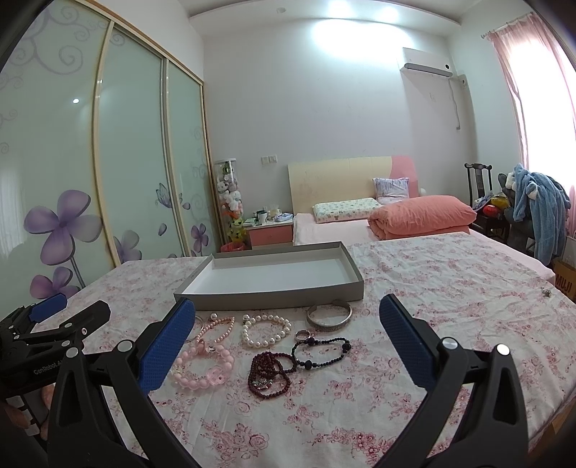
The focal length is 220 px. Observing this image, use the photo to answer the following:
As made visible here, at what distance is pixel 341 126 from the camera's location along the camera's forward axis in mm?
2232

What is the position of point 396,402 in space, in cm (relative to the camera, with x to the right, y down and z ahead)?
(10.4, 16.0, 14.6)

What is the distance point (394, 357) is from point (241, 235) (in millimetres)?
2238

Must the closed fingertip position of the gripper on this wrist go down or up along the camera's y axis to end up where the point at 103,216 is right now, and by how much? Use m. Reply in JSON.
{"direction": "up", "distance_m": 0.122}

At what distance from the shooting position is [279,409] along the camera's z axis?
16.5 centimetres

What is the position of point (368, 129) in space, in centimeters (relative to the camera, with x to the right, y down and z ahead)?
(91.5, -118.3, 221.7)

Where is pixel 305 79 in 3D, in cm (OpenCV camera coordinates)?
(20.4, -177.7, 210.0)

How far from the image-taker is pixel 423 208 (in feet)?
3.992

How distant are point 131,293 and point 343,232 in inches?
59.03

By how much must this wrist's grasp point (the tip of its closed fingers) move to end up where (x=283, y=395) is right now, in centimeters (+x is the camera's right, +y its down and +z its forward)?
(-0.6, 12.9, 5.3)

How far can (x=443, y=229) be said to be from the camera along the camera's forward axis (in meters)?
1.158

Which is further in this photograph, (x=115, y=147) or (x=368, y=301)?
(x=115, y=147)

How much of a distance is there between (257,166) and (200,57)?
170.2 cm

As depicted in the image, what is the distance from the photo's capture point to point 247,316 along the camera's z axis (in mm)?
316

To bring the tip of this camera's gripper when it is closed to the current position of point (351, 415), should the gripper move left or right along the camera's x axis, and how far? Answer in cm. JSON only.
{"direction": "right", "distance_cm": 5.8}

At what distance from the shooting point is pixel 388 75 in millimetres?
2002

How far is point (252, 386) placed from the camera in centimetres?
19.6

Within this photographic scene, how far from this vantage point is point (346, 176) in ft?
7.561

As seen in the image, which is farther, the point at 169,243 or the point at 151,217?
the point at 169,243

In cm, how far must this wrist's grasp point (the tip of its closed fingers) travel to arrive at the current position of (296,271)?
34.2

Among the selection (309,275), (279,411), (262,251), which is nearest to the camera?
(279,411)

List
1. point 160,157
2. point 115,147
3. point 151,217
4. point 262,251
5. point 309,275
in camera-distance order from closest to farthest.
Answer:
point 309,275 < point 262,251 < point 115,147 < point 151,217 < point 160,157

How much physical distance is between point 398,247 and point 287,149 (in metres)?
2.080

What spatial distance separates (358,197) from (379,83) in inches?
57.82

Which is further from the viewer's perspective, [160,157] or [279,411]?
[160,157]

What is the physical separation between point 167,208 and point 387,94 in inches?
104.11

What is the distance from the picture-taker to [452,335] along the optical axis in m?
0.204
